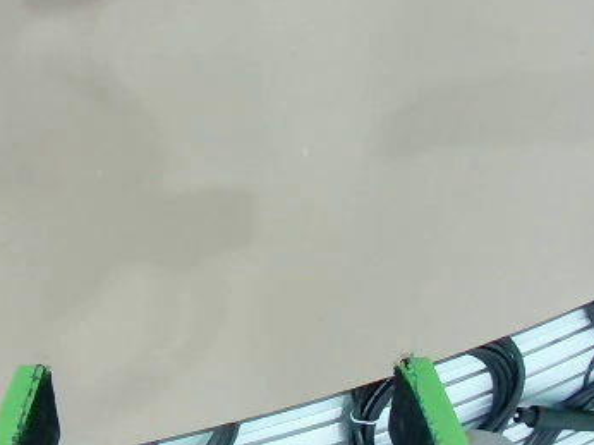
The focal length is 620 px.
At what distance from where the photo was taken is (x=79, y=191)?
0.865ft

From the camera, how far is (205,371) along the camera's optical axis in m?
0.314

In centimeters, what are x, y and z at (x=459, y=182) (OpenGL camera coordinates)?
(8.4, 2.0, -31.2)

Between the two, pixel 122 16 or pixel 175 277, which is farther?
pixel 175 277

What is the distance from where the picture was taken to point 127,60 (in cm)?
24.9

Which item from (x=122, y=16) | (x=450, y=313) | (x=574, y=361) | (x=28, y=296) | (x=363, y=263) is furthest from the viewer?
(x=574, y=361)

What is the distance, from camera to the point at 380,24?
27.2 cm

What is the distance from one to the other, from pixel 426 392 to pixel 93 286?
0.198 m

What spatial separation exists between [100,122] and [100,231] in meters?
0.051

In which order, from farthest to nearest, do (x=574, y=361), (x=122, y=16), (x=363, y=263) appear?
(x=574, y=361) > (x=363, y=263) > (x=122, y=16)

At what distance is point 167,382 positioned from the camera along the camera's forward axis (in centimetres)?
31.2

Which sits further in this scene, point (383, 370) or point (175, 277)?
point (383, 370)

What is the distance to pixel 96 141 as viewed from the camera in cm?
25.8

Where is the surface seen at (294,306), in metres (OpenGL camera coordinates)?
(-0.001, -0.043, -0.313)

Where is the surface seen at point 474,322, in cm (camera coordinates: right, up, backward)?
(10.4, -5.7, -34.8)

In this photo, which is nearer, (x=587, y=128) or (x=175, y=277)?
(x=175, y=277)

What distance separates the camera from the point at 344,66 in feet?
0.900

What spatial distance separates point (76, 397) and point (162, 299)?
0.074 meters

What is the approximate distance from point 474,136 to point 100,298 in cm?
20.1

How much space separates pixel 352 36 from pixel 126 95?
4.09 inches

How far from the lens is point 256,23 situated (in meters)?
0.257

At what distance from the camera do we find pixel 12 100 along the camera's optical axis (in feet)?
0.792

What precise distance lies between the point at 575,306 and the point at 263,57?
25.2 cm
